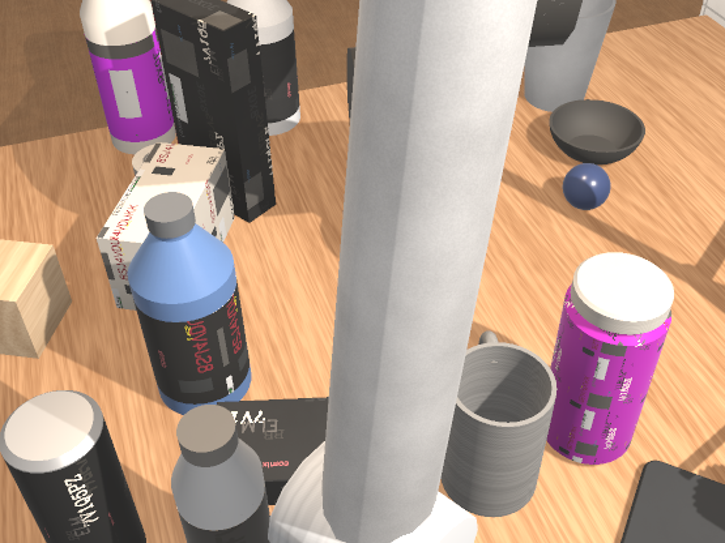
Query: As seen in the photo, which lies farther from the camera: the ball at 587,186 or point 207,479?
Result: ball at 587,186
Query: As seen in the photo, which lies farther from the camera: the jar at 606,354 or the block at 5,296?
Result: block
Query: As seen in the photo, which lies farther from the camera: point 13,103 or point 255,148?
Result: point 13,103
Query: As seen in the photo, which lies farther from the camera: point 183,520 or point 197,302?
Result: point 197,302
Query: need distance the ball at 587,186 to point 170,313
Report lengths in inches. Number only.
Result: 16
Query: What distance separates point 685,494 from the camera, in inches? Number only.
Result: 22
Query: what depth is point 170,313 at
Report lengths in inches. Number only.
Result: 22
